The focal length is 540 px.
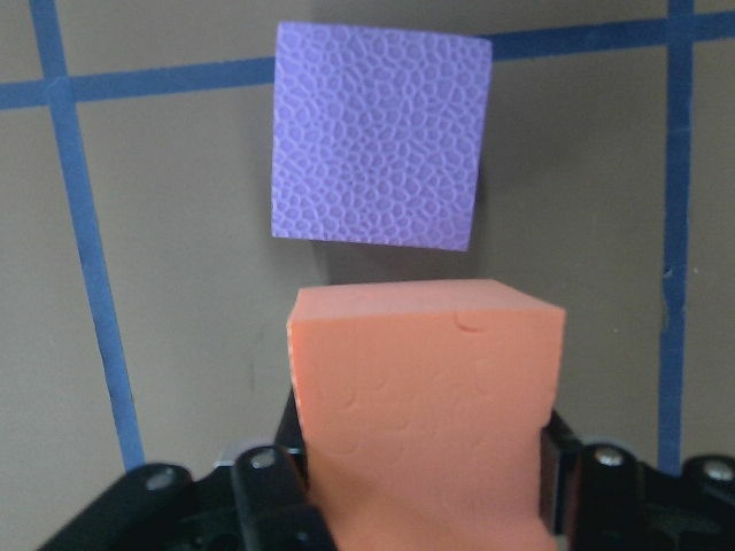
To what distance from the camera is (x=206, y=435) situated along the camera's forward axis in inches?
9.42

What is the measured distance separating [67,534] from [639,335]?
0.214 metres

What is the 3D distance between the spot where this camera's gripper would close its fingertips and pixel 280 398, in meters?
0.094

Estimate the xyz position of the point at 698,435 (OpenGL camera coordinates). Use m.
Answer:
(0.142, -0.072, -0.237)

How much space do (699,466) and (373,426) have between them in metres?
0.066

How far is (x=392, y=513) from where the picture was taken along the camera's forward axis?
0.125 m

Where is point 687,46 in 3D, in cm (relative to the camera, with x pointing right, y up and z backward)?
(11.7, 8.6, -20.1)

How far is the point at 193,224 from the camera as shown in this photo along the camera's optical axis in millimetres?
218

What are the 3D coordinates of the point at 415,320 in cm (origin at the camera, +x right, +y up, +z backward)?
(0.8, -1.0, -11.7)

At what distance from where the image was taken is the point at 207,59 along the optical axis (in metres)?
0.204

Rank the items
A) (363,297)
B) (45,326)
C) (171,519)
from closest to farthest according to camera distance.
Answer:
(171,519)
(363,297)
(45,326)

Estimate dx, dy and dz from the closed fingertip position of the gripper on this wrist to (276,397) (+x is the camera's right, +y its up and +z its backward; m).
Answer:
(-0.056, -0.016, -0.076)

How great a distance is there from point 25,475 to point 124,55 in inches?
7.52

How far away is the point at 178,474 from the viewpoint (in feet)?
0.342

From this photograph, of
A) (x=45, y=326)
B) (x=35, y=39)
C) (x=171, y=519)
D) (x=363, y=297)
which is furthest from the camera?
(x=45, y=326)

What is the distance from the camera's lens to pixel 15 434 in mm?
239

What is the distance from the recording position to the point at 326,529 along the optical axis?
0.259ft

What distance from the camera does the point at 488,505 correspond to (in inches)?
5.00

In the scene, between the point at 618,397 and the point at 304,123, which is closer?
the point at 304,123

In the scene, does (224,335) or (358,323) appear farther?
(224,335)

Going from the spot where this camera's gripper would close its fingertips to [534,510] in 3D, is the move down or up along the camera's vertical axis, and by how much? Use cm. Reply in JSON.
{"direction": "down", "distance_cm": 1.8}

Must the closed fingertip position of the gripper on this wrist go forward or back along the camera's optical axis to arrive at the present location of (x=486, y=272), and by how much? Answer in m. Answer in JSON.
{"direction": "forward", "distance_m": 0.062}

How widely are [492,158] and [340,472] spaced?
0.451 ft

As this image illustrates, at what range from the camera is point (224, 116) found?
8.23 inches

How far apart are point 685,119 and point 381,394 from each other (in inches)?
6.71

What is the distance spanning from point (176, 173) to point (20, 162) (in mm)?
62

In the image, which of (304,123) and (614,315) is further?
(614,315)
